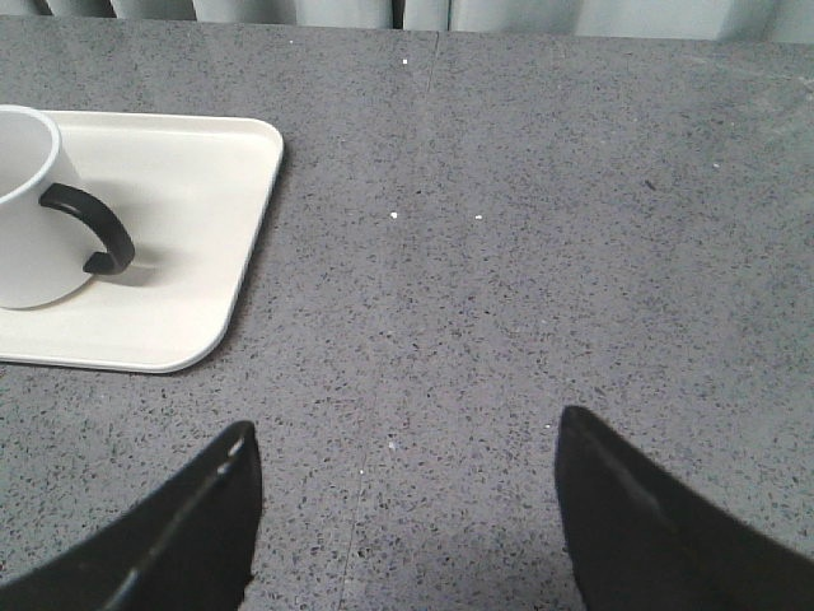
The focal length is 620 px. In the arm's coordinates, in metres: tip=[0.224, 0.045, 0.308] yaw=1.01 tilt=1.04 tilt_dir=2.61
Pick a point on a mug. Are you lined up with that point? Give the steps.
Mug: pixel (60, 236)
Where the gripper would land if it went straight down: below the image
Offset right in the image ~ -0.209 m
Offset up in the image ~ 0.207 m
Image right, in the arm's axes = (cos(yaw), sin(yaw)) = (cos(1.01), sin(1.01)) = (0.532, 0.847)
Image up, in the arm's axes = (-sin(yaw), cos(yaw)) = (-0.847, 0.532)
Move = offset right * image right + offset up * image up = -0.209 * (0.532, 0.847) + 0.207 * (-0.847, 0.532) = (-0.287, -0.067) m
New position = tip + move = (0.224, 0.045) + (-0.287, -0.067) = (-0.063, -0.022) m
Distance to move = sqrt((-0.287)**2 + (-0.067)**2) = 0.295 m
Lined up (within 0.02 m)? 0.295 >= 0.02, so no
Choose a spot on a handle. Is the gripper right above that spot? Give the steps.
Handle: pixel (64, 197)
Where the gripper would land if it went straight down: below the image
Offset right in the image ~ -0.193 m
Offset up in the image ~ 0.207 m
Image right, in the arm's axes = (cos(yaw), sin(yaw)) = (cos(1.01), sin(1.01)) = (0.532, 0.847)
Image up, in the arm's axes = (-sin(yaw), cos(yaw)) = (-0.847, 0.532)
Move = offset right * image right + offset up * image up = -0.193 * (0.532, 0.847) + 0.207 * (-0.847, 0.532) = (-0.278, -0.053) m
New position = tip + move = (0.224, 0.045) + (-0.278, -0.053) = (-0.054, -0.008) m
Distance to move = sqrt((-0.278)**2 + (-0.053)**2) = 0.283 m
Lined up (within 0.02 m)? 0.283 >= 0.02, so no
